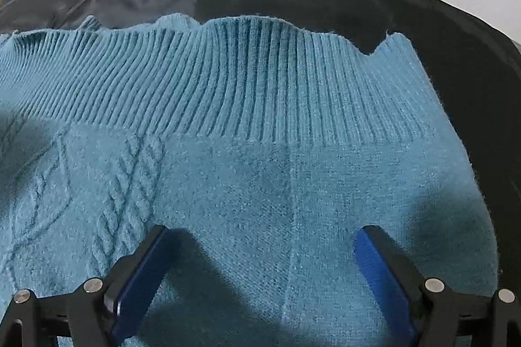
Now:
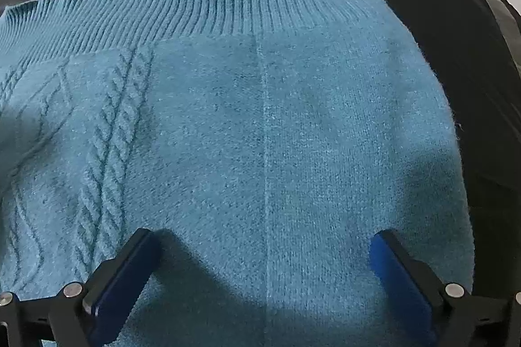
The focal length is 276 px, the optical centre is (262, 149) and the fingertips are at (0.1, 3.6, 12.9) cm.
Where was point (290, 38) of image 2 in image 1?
[331, 160]
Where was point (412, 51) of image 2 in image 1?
[467, 183]
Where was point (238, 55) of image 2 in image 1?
[267, 178]
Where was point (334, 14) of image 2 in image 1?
[386, 129]
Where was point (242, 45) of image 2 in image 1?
[273, 162]
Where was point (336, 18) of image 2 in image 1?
[387, 135]
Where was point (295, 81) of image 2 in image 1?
[330, 222]
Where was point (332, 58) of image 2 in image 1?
[376, 198]
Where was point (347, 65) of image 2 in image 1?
[392, 211]
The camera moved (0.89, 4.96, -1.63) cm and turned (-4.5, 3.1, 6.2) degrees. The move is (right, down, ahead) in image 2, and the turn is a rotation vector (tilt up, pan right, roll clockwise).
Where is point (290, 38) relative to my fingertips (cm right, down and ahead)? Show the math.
In image 1: (331, 160)
Lens distortion: too large to triangulate
Depth ≈ 15.6 cm
Right of the camera ≈ 1.7 cm
Down from the camera ≈ -6.7 cm
Offset = (right, down, depth) - fingertips = (1.7, -6.7, 15.6) - (0.1, 3.6, 12.9) = (1.6, -10.3, 2.7) cm
Between the fingers? no
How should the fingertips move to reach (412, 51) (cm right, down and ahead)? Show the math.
In image 1: (467, 183)
Lens distortion: too large to triangulate
Depth ≈ 13.9 cm
Right of the camera ≈ 9.0 cm
Down from the camera ≈ -5.9 cm
Offset = (right, down, depth) - fingertips = (9.0, -5.9, 13.9) - (0.1, 3.6, 12.9) = (8.9, -9.5, 1.0) cm
Between the fingers? no
